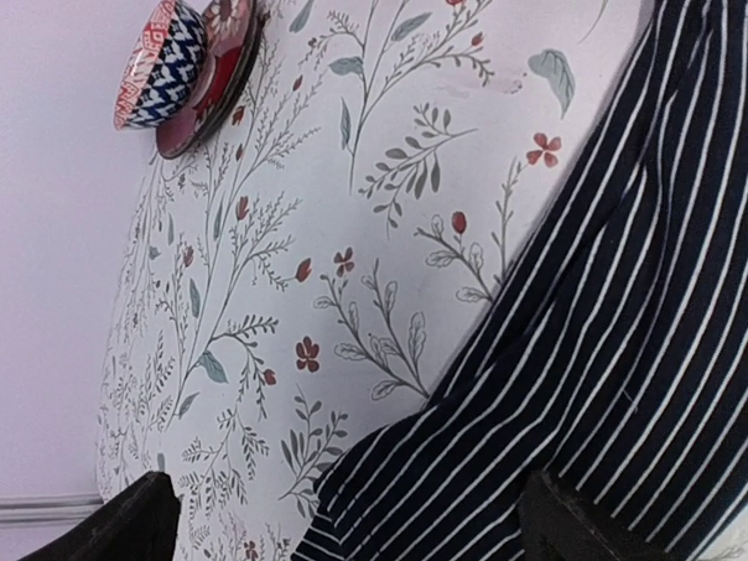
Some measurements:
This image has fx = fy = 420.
Prompt: Which side of centre would the red saucer @ x=232, y=21 appear on in a copy of this photo wrongly mirrored left-to-right twice, right or left?
Response: left

Prompt: Which way should I slide the picture under the crop box to centre the red saucer @ x=232, y=21, left or right?
Response: right

